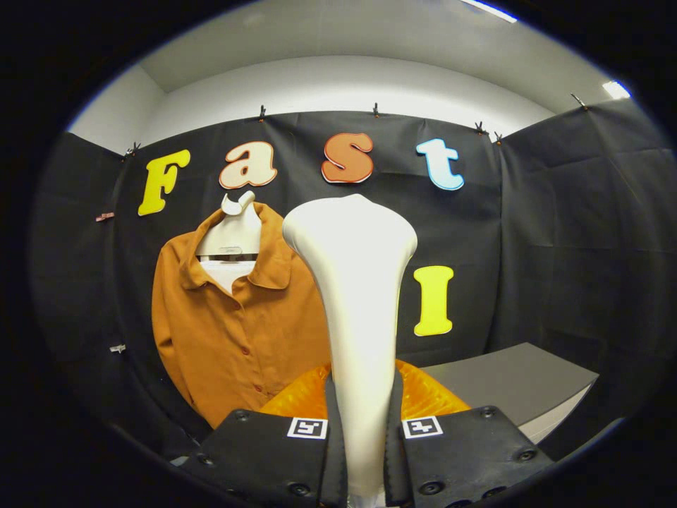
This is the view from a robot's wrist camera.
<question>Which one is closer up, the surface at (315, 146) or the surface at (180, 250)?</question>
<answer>The surface at (180, 250).</answer>
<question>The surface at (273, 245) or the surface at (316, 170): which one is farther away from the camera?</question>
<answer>The surface at (316, 170).</answer>
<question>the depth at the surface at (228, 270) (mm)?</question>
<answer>378 mm.</answer>
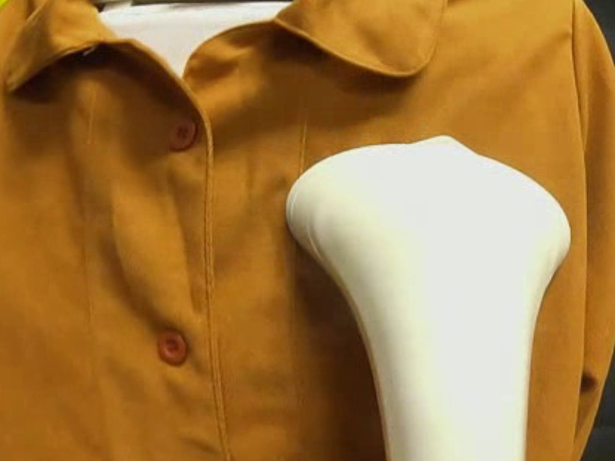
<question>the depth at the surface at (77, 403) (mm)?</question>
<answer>203 mm.</answer>
